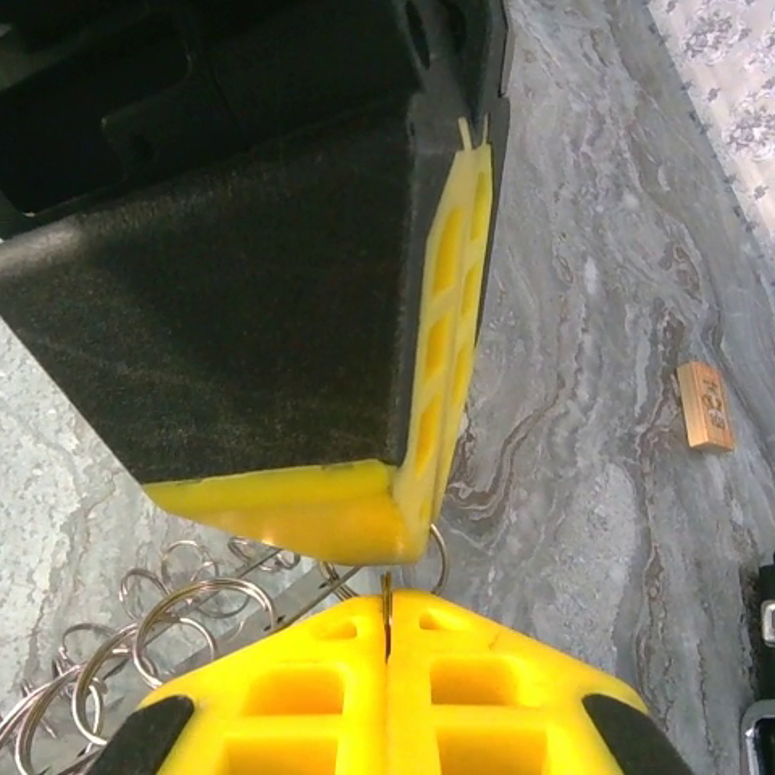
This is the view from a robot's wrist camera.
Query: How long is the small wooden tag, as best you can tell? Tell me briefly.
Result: Best guess, 2.4 inches.
